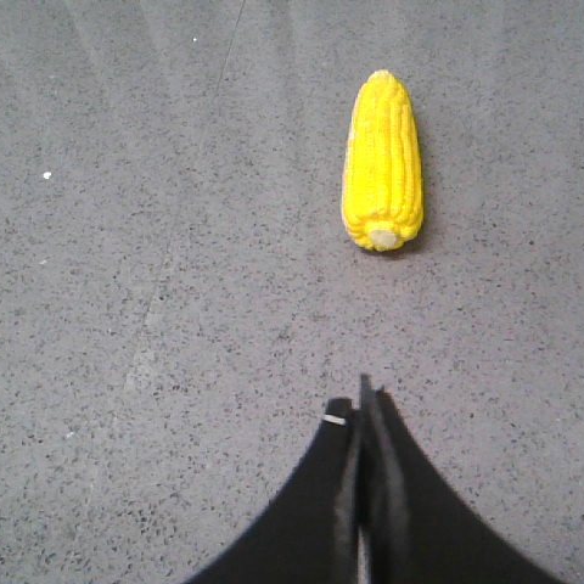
Give me the fingertip distance to the corn seen at (381, 177).
(a) 27 centimetres
(b) 15 centimetres
a
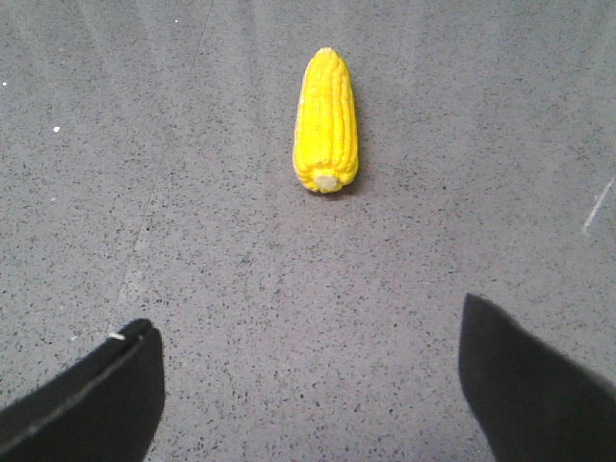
Give me the fingertip distance to the corn seen at (325, 163).
(a) 42 centimetres
(b) 24 centimetres
b
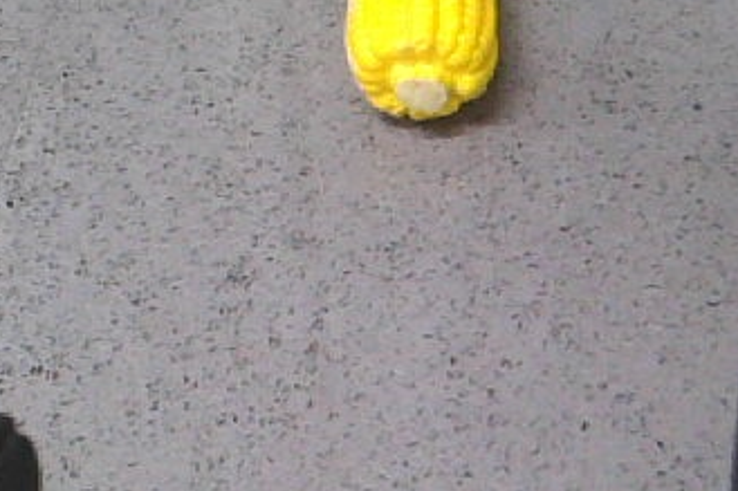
Give me the fingertip distance to the corn seen at (420, 39).
(a) 13 centimetres
(b) 7 centimetres
(c) 25 centimetres
c
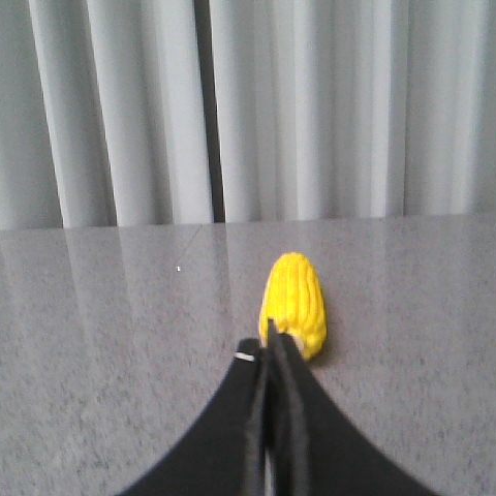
Give me the fingertip distance to the corn seen at (293, 302).
(a) 27 centimetres
(b) 56 centimetres
a
